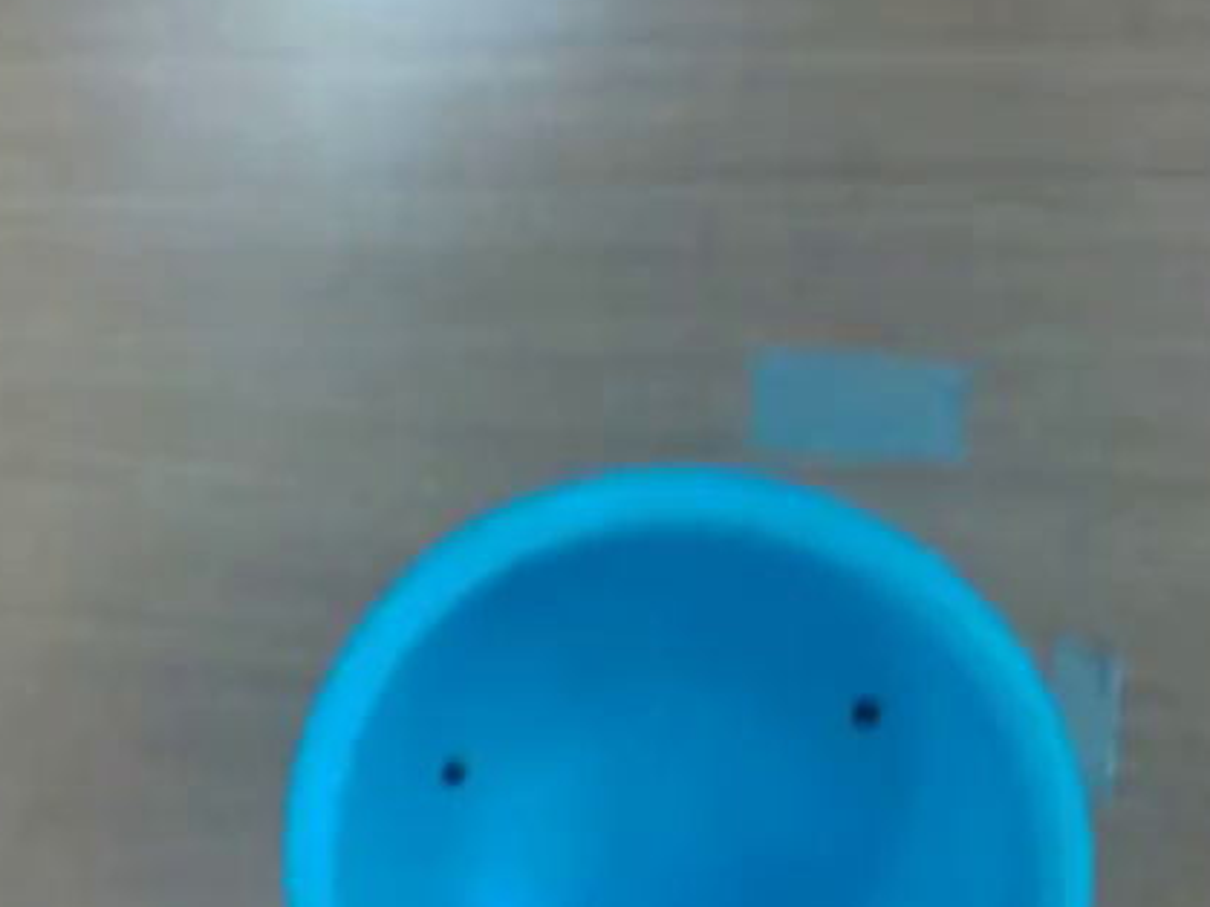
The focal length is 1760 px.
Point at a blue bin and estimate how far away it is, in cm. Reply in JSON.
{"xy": [665, 712], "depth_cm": 28.9}
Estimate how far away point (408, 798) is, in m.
0.278
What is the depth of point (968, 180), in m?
0.279
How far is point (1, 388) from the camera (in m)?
0.299
